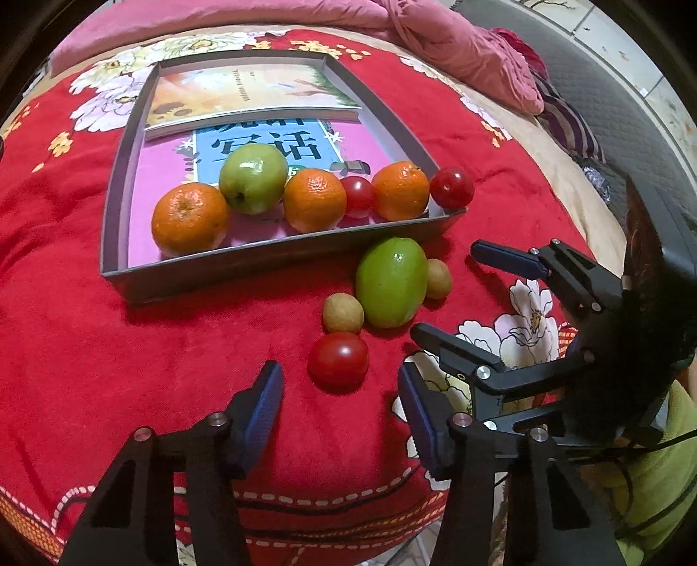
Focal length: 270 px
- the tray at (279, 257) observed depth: 13 cm
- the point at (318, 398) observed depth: 13 cm
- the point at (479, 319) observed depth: 18 cm
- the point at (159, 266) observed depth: 10 cm
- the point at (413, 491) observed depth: 13 cm
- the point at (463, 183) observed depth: 15 cm
